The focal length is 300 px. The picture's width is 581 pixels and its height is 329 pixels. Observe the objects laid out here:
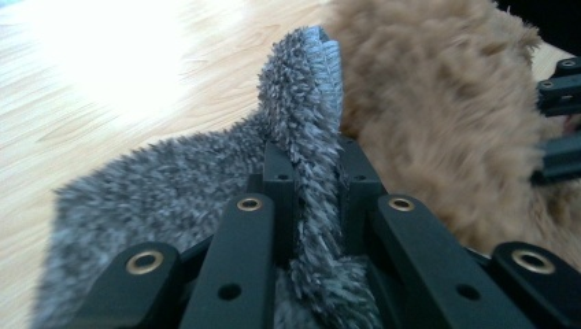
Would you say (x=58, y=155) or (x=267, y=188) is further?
(x=58, y=155)

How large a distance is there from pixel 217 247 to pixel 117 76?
0.28 meters

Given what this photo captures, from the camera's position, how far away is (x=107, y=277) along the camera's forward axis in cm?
5.6

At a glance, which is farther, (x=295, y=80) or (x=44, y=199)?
(x=44, y=199)

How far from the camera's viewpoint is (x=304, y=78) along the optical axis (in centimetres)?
11.0

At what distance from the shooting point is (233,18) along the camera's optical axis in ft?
1.13

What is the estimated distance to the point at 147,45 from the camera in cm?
30.7

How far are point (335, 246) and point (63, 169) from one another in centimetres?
23.0

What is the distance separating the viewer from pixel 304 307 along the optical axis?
79 millimetres

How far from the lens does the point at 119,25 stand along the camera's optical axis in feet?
1.06

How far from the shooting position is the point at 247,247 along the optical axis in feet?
0.20

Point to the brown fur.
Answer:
[439, 108]

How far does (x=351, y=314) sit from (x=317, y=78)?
0.08 m

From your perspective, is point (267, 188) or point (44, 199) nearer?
point (267, 188)

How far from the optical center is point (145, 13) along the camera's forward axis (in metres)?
0.34

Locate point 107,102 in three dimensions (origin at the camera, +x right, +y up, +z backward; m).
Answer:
(-0.162, 0.055, -0.261)

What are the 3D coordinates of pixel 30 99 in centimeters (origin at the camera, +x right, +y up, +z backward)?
(-22.7, 5.7, -25.8)

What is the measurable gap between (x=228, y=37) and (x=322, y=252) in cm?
30.2
